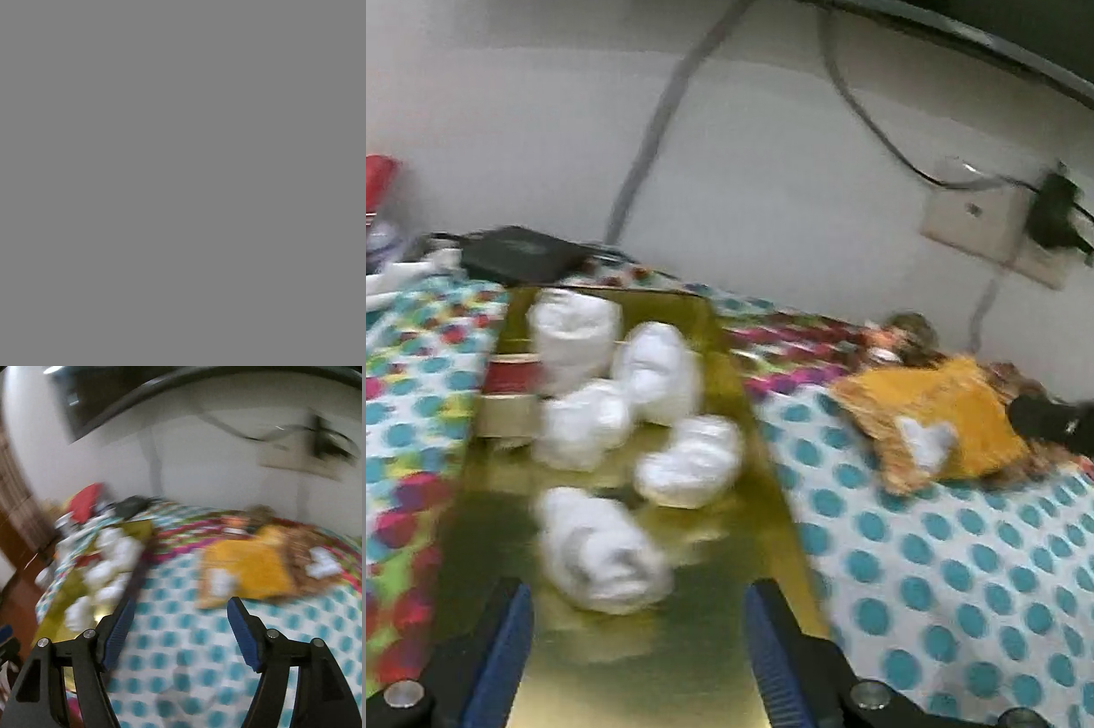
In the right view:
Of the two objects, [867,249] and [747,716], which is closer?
[747,716]

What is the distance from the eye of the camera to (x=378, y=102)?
496 millimetres

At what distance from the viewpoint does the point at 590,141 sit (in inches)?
20.25

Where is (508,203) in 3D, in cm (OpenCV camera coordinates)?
(-24.0, -18.8, 55.8)

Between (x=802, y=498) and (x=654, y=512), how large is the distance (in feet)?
0.319

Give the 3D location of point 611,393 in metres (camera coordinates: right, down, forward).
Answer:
(-0.069, 0.017, 0.314)

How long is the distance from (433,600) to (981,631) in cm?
29.0

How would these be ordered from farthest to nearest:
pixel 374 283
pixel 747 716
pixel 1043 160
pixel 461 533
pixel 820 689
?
1. pixel 1043 160
2. pixel 374 283
3. pixel 461 533
4. pixel 747 716
5. pixel 820 689

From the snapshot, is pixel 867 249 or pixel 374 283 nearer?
pixel 374 283

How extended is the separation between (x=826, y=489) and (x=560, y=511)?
0.595 feet

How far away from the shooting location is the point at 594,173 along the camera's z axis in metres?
0.531

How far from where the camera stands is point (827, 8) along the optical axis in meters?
0.418

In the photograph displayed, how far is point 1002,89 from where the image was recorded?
42.4cm

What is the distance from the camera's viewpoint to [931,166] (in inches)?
18.73

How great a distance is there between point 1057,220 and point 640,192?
0.410 meters

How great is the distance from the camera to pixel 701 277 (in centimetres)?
57.4

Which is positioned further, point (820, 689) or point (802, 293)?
point (802, 293)

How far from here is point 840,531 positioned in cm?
31.4

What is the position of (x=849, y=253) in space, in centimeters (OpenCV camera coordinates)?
(12.2, -11.3, 53.6)

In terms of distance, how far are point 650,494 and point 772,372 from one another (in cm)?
20.5

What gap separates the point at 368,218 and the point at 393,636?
0.493 m

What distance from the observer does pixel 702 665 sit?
8.56 inches

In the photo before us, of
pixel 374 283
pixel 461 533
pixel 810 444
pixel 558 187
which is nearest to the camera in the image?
pixel 461 533
